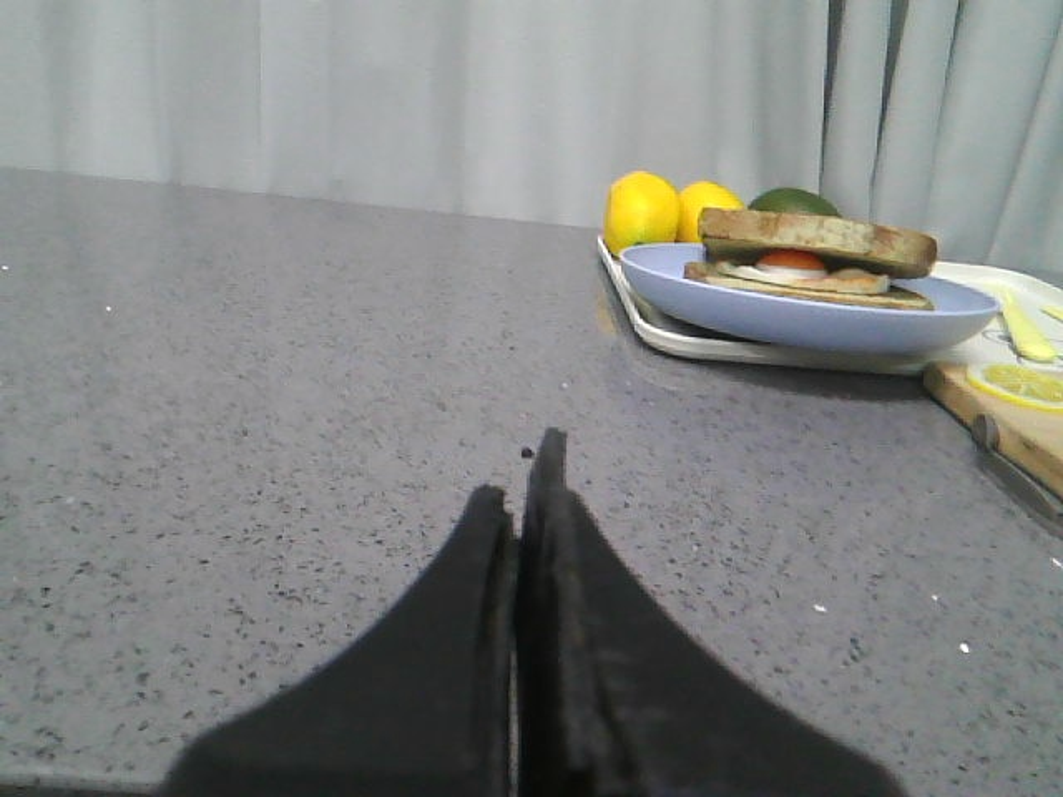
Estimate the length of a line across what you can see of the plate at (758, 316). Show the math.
Actual size ≈ 19.1 cm
Opposite edges: (626, 278), (980, 328)
Apparent size = sqrt((980 - 626)^2 + (328 - 278)^2) = 358 px
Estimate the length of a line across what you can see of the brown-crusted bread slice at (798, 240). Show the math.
Actual size ≈ 13.7 cm
Opposite edges: (700, 231), (935, 253)
Apparent size = sqrt((935 - 700)^2 + (253 - 231)^2) = 236 px
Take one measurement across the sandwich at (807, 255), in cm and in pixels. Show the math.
Actual size ≈ 13.6 cm
Opposite edges: (703, 243), (929, 271)
Apparent size = sqrt((929 - 703)^2 + (271 - 243)^2) = 228 px
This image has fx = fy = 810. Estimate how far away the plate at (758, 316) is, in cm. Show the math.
Distance from the camera = focal length * actual size / apparent size = 810 * 19.1 / 358 = 43.2 cm
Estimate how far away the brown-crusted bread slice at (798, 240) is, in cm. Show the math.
Distance from the camera = focal length * actual size / apparent size = 810 * 13.7 / 236 = 47.0 cm
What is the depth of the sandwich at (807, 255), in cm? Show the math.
Distance from the camera = focal length * actual size / apparent size = 810 * 13.6 / 228 = 48.3 cm
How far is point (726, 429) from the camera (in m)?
0.39
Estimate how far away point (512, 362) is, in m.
0.44
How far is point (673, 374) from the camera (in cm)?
44.8
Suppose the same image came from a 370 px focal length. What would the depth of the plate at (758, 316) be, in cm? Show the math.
Distance from the camera = focal length * actual size / apparent size = 370 * 19.1 / 358 = 19.7 cm
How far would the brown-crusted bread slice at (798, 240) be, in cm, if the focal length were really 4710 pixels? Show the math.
Distance from the camera = focal length * actual size / apparent size = 4710 * 13.7 / 236 = 273.4 cm
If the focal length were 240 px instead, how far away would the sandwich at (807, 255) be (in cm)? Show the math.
Distance from the camera = focal length * actual size / apparent size = 240 * 13.6 / 228 = 14.3 cm
